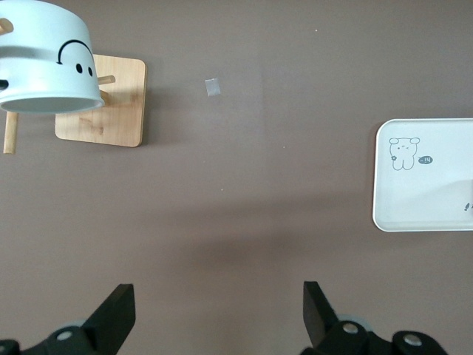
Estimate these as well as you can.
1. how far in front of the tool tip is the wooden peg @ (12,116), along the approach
15.6 cm.
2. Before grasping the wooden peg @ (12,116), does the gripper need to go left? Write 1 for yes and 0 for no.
1
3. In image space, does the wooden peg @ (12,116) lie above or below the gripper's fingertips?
Above.
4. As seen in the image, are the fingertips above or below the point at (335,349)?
Above.
